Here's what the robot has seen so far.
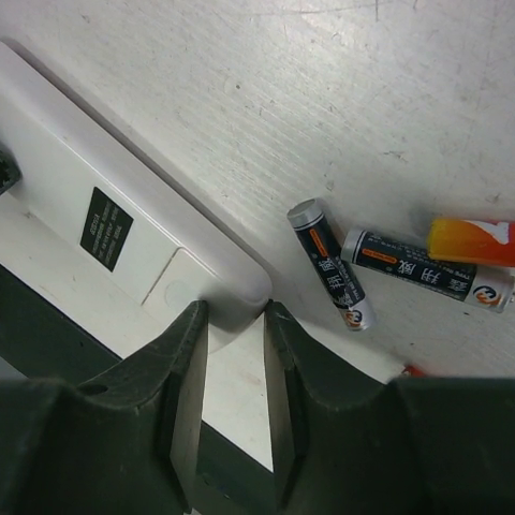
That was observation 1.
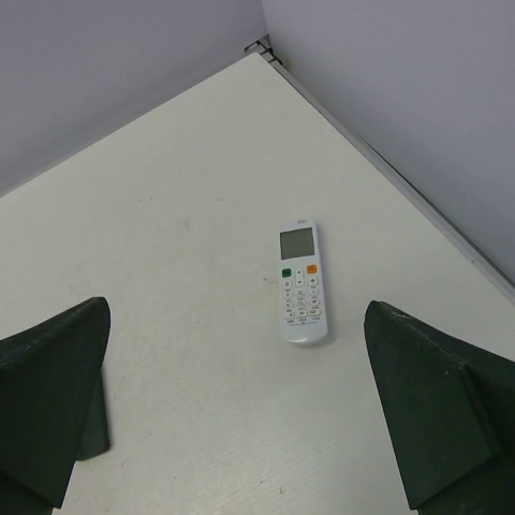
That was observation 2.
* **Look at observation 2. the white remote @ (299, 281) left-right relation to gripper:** right
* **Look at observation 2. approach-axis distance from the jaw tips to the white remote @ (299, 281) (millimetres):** 177
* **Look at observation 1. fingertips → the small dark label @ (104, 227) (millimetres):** 54
